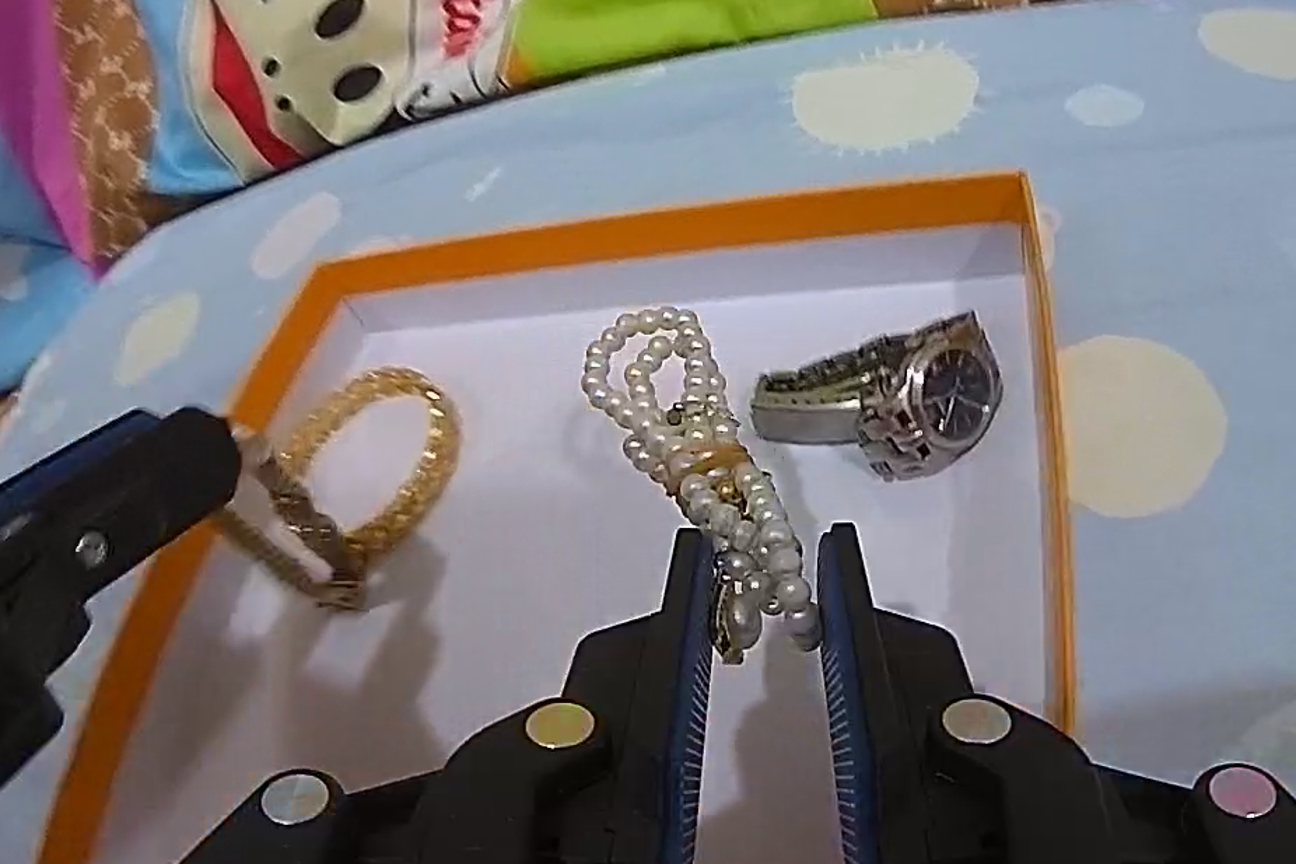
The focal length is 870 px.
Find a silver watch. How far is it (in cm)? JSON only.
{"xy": [913, 398], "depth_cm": 16.9}
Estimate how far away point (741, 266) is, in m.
0.22
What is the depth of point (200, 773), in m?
0.16
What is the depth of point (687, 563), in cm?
10.5
